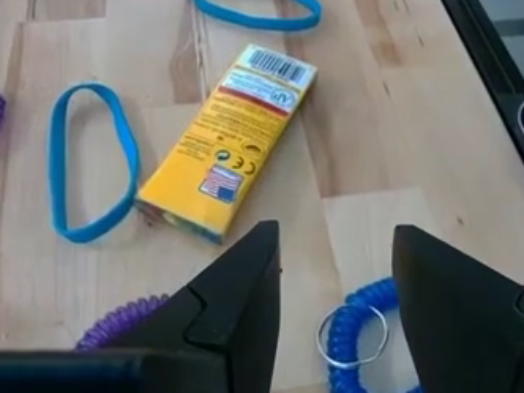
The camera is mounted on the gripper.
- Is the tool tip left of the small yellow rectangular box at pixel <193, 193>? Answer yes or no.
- No
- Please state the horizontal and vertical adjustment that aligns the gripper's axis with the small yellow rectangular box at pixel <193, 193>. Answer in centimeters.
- Left 4.6 cm; down 2.1 cm.
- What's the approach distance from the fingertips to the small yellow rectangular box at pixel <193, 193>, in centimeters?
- Approx. 7.9 cm.
